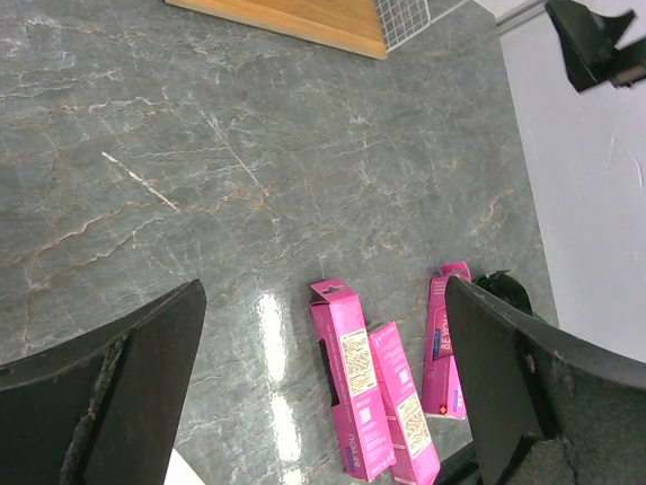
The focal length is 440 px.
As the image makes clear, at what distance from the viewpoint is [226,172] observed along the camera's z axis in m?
0.379

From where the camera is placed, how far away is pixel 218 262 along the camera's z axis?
35.9 cm

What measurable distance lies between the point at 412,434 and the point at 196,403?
217 millimetres

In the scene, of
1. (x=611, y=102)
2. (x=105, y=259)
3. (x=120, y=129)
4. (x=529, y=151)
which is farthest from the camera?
(x=529, y=151)

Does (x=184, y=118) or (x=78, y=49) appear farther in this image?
(x=184, y=118)

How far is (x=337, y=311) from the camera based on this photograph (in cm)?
39.3

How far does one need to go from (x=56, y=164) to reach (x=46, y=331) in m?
0.108

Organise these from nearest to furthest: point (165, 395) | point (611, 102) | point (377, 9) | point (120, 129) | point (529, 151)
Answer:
point (165, 395), point (120, 129), point (377, 9), point (611, 102), point (529, 151)

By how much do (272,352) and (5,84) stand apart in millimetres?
271

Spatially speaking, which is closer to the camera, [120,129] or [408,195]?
[120,129]

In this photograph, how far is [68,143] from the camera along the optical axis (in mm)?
299

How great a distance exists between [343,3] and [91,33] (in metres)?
0.293

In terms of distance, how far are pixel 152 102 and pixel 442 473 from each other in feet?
1.613

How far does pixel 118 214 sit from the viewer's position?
0.313m

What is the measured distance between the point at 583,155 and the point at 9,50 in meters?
0.843

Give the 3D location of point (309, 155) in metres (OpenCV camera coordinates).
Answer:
(-0.014, -0.089, 0.449)

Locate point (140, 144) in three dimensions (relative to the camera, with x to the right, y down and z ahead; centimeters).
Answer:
(-13.8, -7.3, 33.2)

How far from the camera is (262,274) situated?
38.5 cm

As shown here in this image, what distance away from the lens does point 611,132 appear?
2.476 ft

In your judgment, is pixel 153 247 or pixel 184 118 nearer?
pixel 153 247

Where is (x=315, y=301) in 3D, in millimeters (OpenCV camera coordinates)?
(-7, 56, 420)

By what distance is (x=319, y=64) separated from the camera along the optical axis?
48.2 centimetres

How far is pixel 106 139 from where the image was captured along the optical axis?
31.6cm
